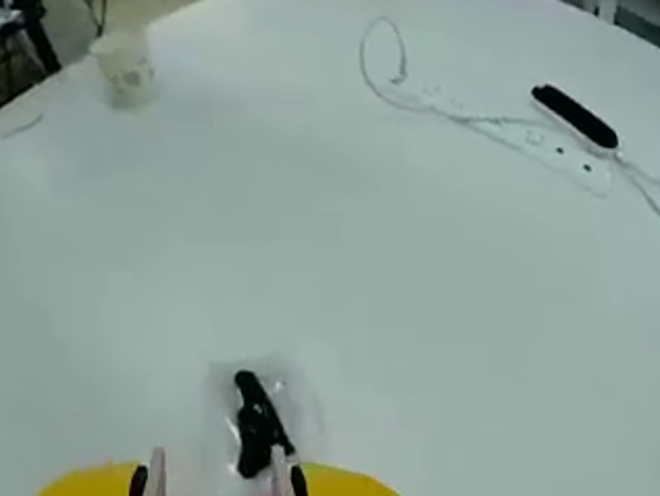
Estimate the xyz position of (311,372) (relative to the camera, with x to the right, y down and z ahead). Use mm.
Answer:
(-10, 75, 261)

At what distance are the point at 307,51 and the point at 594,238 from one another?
16.15 inches

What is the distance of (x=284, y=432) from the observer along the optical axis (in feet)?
0.62

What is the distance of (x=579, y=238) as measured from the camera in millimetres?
328

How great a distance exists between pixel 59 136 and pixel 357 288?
1.335 ft

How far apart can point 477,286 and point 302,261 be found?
0.417ft

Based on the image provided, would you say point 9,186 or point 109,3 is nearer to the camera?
point 9,186

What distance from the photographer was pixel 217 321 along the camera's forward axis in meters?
0.28

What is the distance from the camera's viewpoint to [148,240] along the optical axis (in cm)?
33.2

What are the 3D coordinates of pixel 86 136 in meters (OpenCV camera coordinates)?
(-0.275, -0.134, 0.442)

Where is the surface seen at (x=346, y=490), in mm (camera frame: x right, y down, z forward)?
(6, 54, 89)

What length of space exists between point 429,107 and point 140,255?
0.32 m

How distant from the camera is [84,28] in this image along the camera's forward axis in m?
1.77

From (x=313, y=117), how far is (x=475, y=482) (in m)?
0.35

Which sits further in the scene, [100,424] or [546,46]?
[546,46]

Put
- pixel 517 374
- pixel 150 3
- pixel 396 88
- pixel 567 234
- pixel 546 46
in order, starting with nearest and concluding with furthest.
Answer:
pixel 517 374 → pixel 567 234 → pixel 396 88 → pixel 546 46 → pixel 150 3

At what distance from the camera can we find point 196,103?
1.531 feet

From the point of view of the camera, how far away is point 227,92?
0.48 meters

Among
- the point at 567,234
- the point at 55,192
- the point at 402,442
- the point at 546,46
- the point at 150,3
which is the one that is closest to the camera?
the point at 402,442

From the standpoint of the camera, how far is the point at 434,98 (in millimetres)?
455

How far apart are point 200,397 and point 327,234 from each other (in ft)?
0.49

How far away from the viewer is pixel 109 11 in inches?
120.39

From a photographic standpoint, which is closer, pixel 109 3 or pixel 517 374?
pixel 517 374
